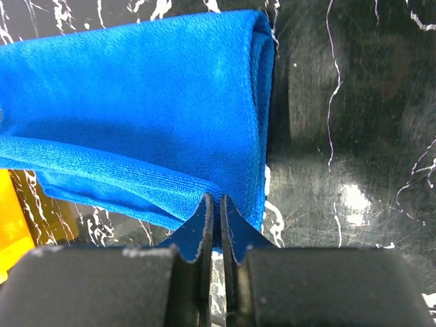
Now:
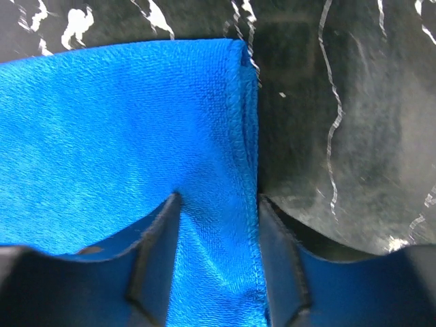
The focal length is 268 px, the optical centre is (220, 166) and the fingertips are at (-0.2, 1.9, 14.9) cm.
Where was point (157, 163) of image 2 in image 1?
[194, 105]
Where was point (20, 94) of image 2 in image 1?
[118, 44]
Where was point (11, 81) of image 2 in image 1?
[116, 35]
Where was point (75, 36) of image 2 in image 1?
[158, 16]
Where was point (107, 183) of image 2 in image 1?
[159, 117]
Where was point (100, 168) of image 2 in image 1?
[157, 105]
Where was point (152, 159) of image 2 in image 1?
[191, 101]
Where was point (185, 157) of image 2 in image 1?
[211, 102]
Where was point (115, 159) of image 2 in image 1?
[168, 99]
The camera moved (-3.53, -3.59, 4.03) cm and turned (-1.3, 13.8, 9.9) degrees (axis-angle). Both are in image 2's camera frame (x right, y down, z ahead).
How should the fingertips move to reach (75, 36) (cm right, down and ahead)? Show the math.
Same point in image 1: (158, 16)
Lens distortion: small
Without the rotation = (158, 16) rotated by (1.3, -13.8, -9.9) degrees = (54, 12)
Parallax in y = 12 - 36 = -24 px
Pixels from centre = 12 - 166 = -154 px
Depth = (focal length * move down - pixels from centre * move ahead) / parallax = (268 * (-3.59) - (-154) * 4.03) / (-24) = (-962.12 - (-620.62)) / (-24) = -341.5 / (-24) = 14.2 cm
Right of the camera ~ -7.8 cm
Down from the camera ~ -7.0 cm
From the fingertips = (right, down, depth) - fingertips = (-7.8, -7.0, 14.2) - (-0.2, 1.9, 14.9) = (-7.6, -8.9, -0.7) cm
If I closed now, would that point be between the fingertips? no
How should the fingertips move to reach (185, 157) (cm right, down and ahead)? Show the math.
Same point in image 1: (211, 102)
Lens distortion: small
Without the rotation = (211, 102) rotated by (1.3, -13.8, -9.9) degrees = (132, 101)
Parallax in y = 101 - 157 = -56 px
Pixels from centre = 101 - 166 = -65 px
Depth = (focal length * move down - pixels from centre * move ahead) / parallax = (268 * (-3.59) - (-65) * 4.03) / (-56) = (-962.12 - (-261.95)) / (-56) = -700.17 / (-56) = 12.5 cm
Right of the camera = (x - centre x) * depth / focal length = (185 - 220) * 12.5 / 268 = -1.6 cm
Down from the camera = (y - centre y) * depth / focal length = (157 - 166) * 12.5 / 268 = -0.4 cm
From the fingertips = (right, down, depth) - fingertips = (-1.6, -0.4, 12.5) - (-0.2, 1.9, 14.9) = (-1.4, -2.3, -2.4) cm
If I closed now, would that point be between the fingertips? no
